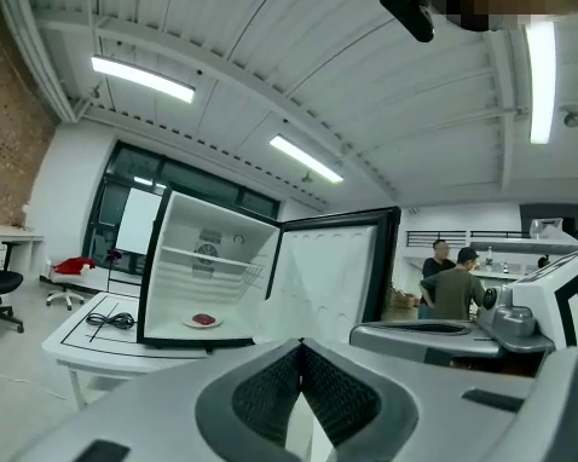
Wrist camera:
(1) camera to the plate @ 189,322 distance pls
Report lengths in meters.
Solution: about 0.546 meters
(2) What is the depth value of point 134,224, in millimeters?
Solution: about 2191 millimeters
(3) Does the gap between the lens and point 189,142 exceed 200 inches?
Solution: no
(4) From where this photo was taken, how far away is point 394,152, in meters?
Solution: about 2.163 meters
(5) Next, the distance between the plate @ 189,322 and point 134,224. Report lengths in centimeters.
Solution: about 250.3 centimeters
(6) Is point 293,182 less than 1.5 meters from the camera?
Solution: no
